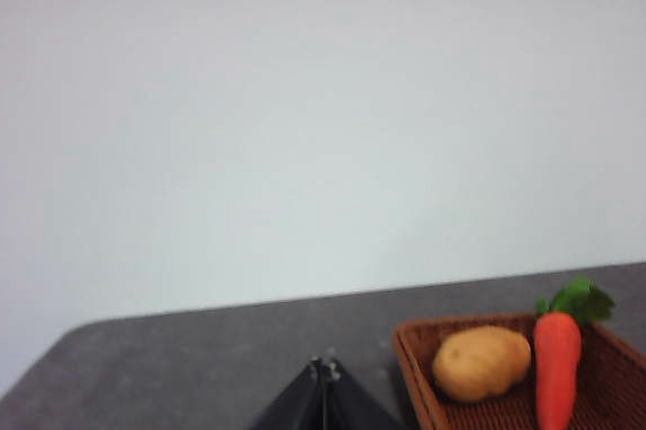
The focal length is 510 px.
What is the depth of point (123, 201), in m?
0.71
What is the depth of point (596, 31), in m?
0.71
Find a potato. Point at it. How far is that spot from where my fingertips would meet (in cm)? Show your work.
Where the fingertips would meet: pixel (323, 376), depth ≈ 13.3 cm
Potato: pixel (480, 361), depth ≈ 43.9 cm
Forward = object depth - fingertip depth = 43.9 - 13.3 = 30.6 cm
Right of the fingertips ≈ 13.3 cm
Down from the fingertips ≈ 4.9 cm
Total distance = sqrt(forward^2 + right^2 + down^2) = sqrt(30.6^2 + 13.3^2 + 4.9^2) = 33.7 cm
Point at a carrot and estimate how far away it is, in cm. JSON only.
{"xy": [580, 304], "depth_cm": 47.9}
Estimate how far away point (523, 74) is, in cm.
71.9
